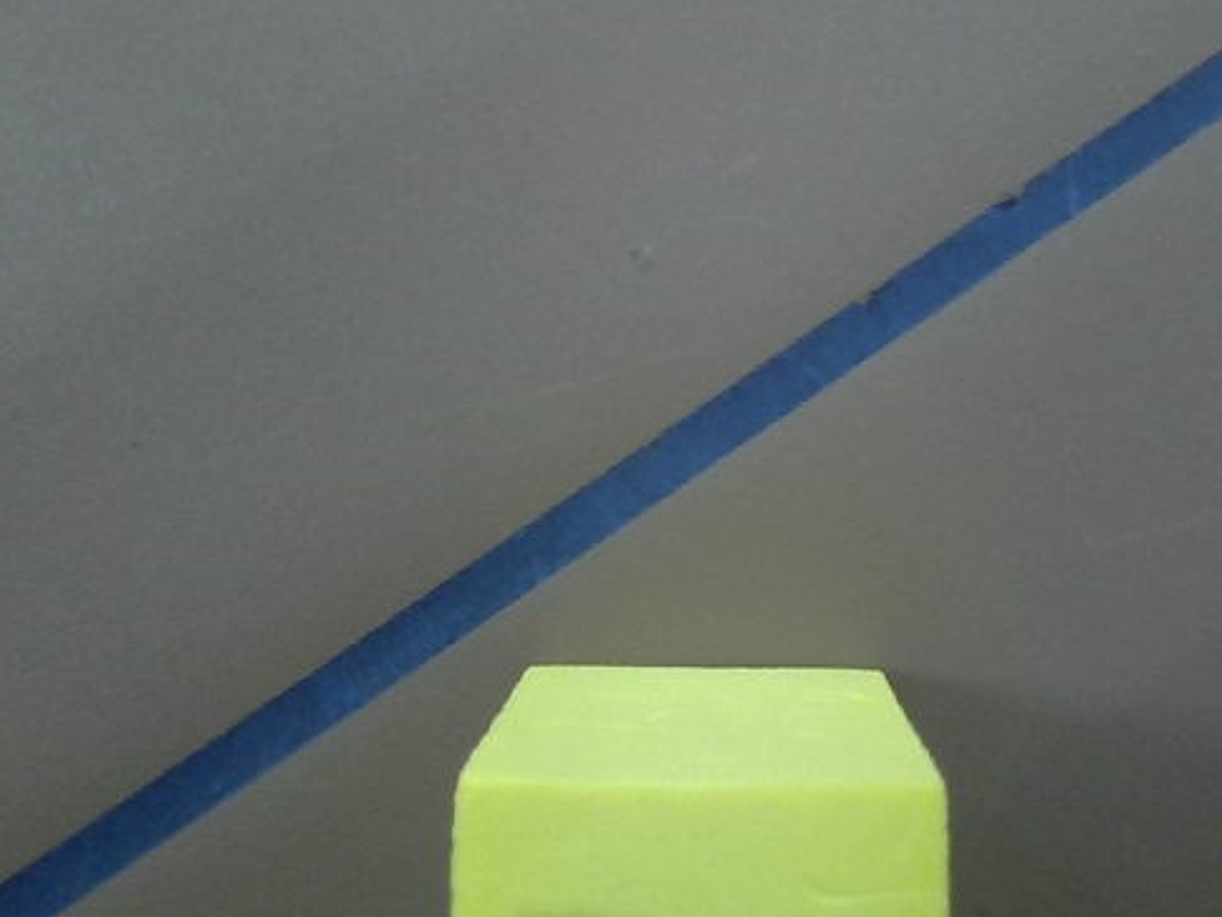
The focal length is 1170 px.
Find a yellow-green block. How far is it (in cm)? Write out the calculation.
Location: (627, 794)
Edges: (458, 797), (943, 797)
Span in pixels = 943 − 458 = 485 px
Physical span ≈ 6.1 cm
Depth = focal length × physical span / span in pixels = 1170 × 6.1 / 485 = 14.7 cm
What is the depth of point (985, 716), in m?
0.207
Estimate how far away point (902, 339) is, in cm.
21.0
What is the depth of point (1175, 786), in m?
0.207
